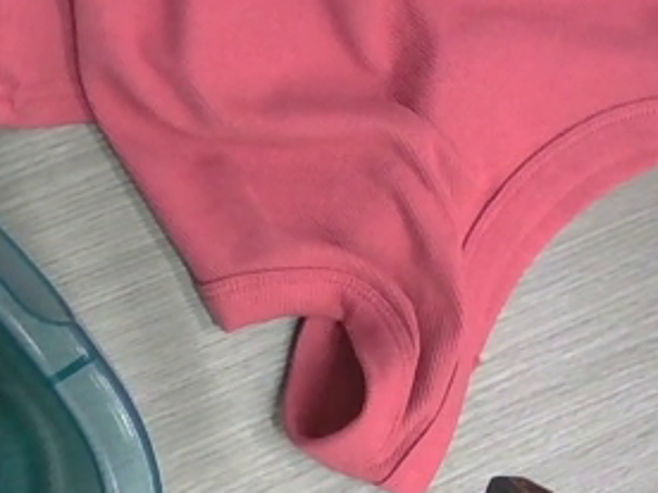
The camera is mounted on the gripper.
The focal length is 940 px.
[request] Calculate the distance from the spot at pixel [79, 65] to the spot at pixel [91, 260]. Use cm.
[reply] 6.7cm
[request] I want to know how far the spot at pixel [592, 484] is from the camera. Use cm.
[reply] 38.0cm
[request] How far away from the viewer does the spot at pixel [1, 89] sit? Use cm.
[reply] 31.7cm
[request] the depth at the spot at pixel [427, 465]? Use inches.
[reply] 13.5in
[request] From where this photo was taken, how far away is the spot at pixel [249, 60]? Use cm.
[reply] 32.6cm
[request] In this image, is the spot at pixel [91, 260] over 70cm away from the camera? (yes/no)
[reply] no
